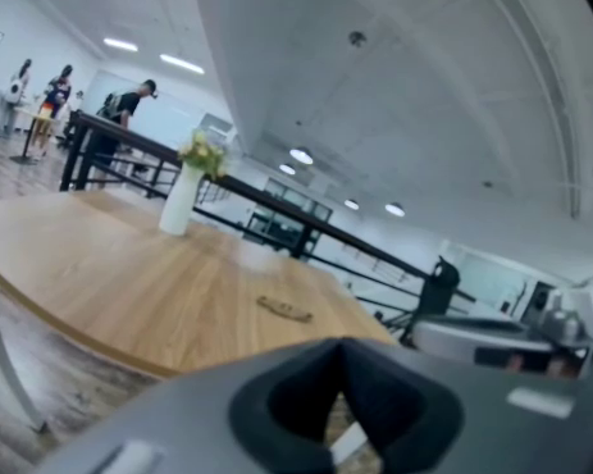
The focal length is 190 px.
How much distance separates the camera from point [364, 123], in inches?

140.4 inches

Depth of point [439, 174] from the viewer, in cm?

373.8 centimetres

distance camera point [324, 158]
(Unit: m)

5.662 metres

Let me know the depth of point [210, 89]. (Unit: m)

4.072 metres

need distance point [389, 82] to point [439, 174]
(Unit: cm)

265.9 centimetres

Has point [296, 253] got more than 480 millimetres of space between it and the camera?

yes

